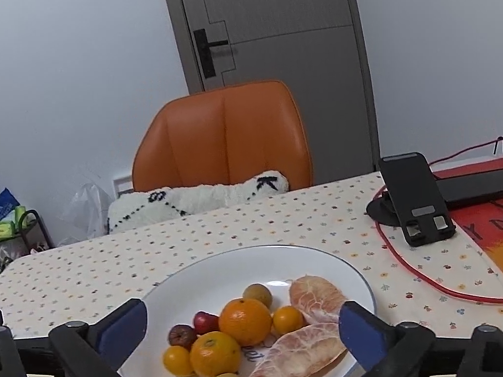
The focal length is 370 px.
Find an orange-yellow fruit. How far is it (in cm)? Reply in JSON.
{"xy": [215, 354], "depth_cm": 25.3}
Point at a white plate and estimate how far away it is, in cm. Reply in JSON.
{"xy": [215, 279], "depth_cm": 36.0}
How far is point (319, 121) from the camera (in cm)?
175.8
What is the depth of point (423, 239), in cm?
36.7
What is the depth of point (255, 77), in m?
1.650
